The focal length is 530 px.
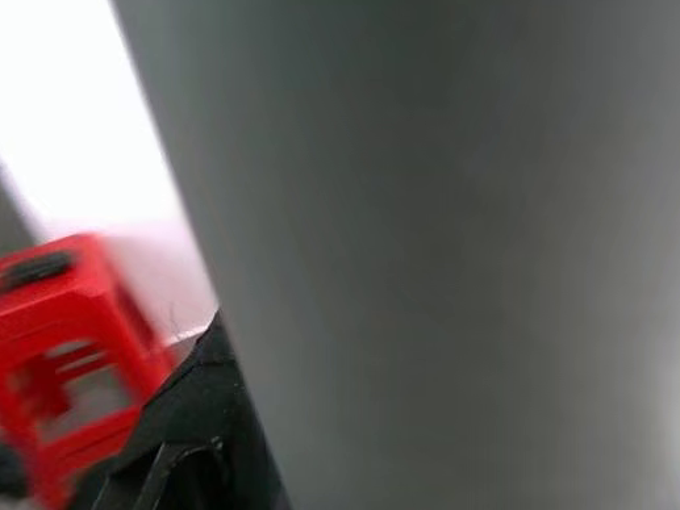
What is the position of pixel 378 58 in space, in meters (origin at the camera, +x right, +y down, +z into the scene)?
(0.003, -0.015, 0.038)

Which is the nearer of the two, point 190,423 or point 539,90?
point 539,90

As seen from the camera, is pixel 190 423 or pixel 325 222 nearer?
pixel 325 222

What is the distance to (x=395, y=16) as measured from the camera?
0.121ft

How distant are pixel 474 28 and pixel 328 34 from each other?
1.1cm

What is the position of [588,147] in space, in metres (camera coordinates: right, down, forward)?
(0.019, -0.008, 0.040)

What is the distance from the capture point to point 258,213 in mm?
47

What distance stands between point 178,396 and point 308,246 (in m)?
0.035

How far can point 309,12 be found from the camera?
38 millimetres

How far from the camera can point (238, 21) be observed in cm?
4.0

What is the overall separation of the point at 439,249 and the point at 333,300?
11mm

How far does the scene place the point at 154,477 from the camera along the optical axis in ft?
0.199

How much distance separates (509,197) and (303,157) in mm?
17

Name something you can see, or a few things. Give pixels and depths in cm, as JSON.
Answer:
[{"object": "leg", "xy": [475, 237], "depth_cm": 4.3}]

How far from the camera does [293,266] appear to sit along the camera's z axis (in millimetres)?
48

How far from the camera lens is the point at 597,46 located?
37mm

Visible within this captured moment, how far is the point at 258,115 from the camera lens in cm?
4.3
